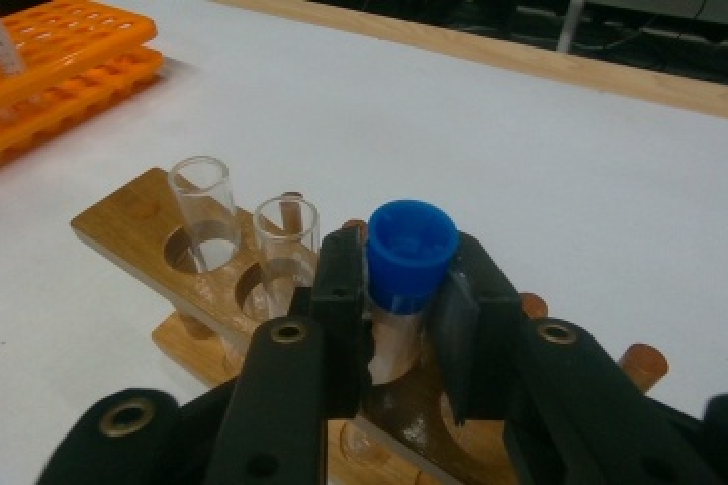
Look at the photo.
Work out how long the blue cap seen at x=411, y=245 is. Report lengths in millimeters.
roughly 22 millimeters
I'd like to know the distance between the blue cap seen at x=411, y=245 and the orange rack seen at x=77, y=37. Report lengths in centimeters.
roughly 37 centimeters
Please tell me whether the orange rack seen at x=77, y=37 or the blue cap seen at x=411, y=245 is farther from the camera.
the orange rack
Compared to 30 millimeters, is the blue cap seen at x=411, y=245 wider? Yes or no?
no
